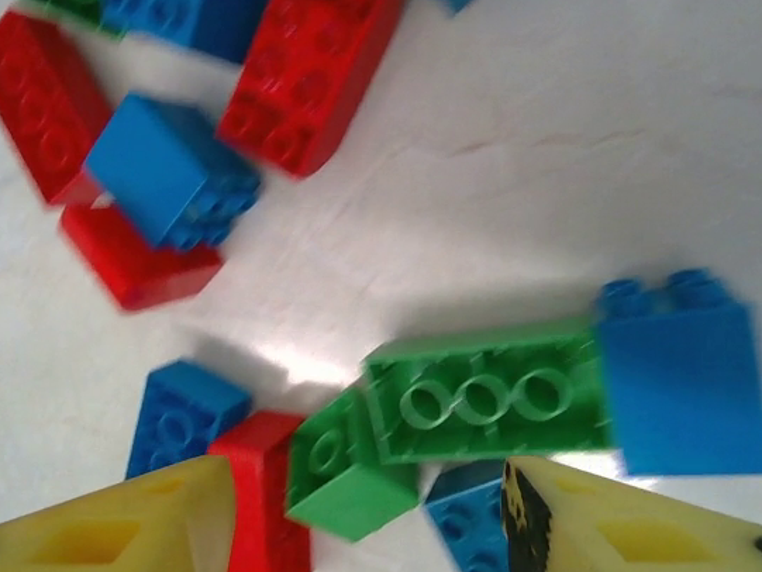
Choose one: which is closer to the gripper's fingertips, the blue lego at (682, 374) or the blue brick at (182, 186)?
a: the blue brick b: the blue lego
b
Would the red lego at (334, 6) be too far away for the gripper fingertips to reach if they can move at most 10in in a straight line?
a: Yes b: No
b
